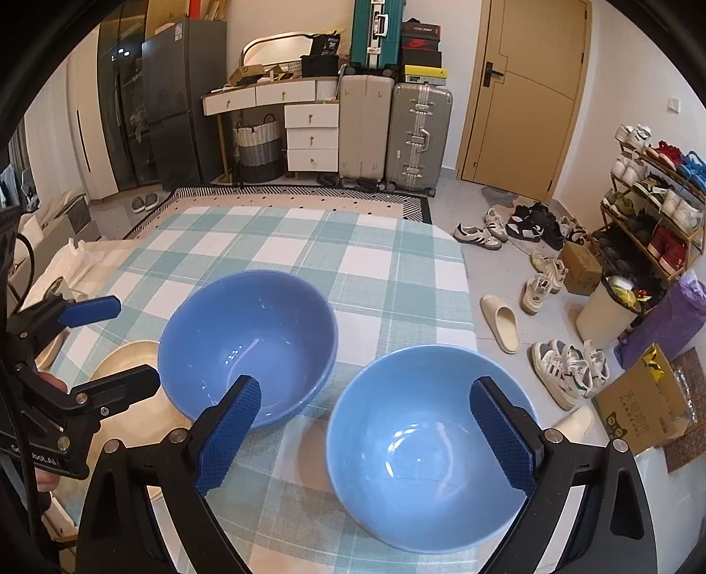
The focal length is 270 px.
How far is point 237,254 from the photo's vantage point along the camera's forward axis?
0.43 m

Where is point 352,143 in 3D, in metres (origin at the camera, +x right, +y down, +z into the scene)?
(-0.080, -1.011, 1.466)

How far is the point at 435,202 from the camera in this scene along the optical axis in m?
1.62

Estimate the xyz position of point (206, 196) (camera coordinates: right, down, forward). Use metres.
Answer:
(-1.142, -0.786, 1.590)

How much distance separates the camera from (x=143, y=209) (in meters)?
1.51

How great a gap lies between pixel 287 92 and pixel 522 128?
1.77 m

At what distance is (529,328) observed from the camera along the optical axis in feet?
3.12

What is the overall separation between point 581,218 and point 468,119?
46.54 inches

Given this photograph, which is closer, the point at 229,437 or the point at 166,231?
the point at 229,437

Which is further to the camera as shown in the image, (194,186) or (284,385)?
(194,186)

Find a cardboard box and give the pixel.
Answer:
[639, 411]

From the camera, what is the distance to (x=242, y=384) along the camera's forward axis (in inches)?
3.76

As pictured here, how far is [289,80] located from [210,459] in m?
1.84

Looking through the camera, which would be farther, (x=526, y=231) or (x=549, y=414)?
(x=526, y=231)

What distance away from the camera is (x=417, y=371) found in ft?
0.76

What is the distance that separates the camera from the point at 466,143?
5.821 feet

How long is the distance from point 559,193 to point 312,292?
2.63 m

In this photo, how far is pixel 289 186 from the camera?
167.4 centimetres
